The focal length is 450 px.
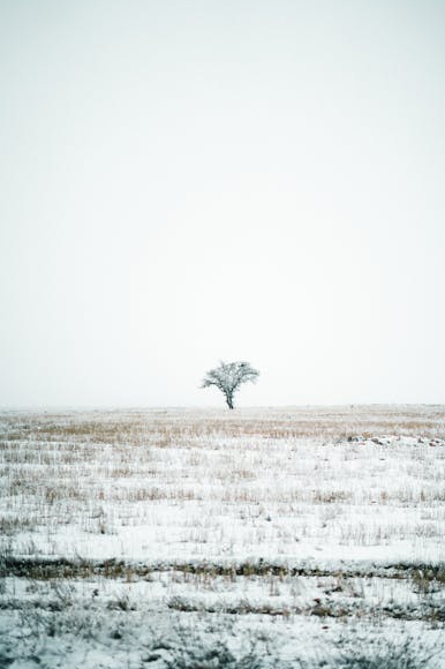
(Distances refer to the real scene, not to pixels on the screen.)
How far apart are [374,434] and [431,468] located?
13.7m

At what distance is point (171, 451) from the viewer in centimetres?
2179

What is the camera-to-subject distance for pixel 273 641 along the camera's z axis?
4703 mm

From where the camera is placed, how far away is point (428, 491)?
12.9 m

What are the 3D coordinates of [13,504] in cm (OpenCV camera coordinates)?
(-531, 440, 1149)

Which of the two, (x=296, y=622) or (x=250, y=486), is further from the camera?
(x=250, y=486)

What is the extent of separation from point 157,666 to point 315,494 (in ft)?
29.7

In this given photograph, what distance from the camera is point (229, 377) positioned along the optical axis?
78.6 meters

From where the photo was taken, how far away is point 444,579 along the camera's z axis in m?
6.76

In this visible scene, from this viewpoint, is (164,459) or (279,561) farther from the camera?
(164,459)

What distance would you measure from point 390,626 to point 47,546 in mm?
6060

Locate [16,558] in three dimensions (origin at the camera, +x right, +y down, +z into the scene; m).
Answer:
(-3.46, 3.83, 7.58)

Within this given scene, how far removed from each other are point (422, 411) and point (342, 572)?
6293cm

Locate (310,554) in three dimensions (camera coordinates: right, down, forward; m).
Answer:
(1.54, 3.87, 7.70)

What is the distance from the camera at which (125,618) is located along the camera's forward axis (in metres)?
5.15

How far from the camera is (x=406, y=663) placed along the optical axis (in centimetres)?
427

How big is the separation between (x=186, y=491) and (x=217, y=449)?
34.0 ft

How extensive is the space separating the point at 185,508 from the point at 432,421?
1455 inches

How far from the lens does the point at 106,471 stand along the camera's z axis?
1643 centimetres

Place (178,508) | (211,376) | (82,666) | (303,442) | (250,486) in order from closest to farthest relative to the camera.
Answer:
(82,666)
(178,508)
(250,486)
(303,442)
(211,376)

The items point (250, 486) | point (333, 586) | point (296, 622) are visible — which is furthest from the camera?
point (250, 486)

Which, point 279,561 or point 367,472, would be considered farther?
point 367,472

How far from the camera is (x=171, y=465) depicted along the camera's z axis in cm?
1792
